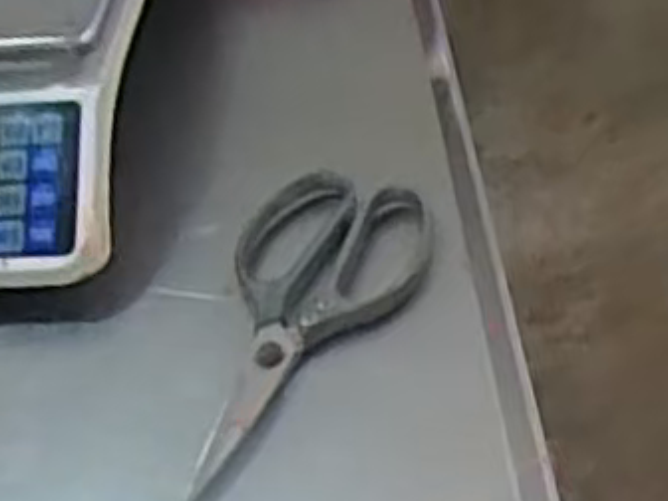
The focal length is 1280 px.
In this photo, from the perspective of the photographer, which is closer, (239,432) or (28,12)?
(239,432)

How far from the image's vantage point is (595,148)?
1940 millimetres

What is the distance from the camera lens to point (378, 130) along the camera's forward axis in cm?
73.4

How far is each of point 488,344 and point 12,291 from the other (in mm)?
229

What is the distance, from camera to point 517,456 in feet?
1.743

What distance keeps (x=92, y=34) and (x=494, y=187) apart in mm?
1287

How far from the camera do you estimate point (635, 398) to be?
1572 millimetres

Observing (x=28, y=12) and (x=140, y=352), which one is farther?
(x=28, y=12)

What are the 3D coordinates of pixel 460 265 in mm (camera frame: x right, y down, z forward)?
(62, 7, 624)

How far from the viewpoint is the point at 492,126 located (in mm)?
1967

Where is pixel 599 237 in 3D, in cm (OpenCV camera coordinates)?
(37.6, -1.8, 180.3)

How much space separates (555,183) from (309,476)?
1394mm

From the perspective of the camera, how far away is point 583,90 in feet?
6.675

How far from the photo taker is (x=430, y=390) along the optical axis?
0.566 meters

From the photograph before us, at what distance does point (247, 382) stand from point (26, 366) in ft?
0.356

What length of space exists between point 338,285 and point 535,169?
134.0 centimetres

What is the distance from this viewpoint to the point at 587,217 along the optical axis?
6.026 feet

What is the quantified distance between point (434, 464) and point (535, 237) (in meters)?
1.296

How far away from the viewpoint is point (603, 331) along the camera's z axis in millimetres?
1688

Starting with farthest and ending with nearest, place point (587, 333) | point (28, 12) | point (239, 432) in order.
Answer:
point (587, 333), point (28, 12), point (239, 432)

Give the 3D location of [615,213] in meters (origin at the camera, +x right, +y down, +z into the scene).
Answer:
(0.405, -0.053, 1.830)

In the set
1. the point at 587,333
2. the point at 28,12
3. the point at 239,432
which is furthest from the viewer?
the point at 587,333
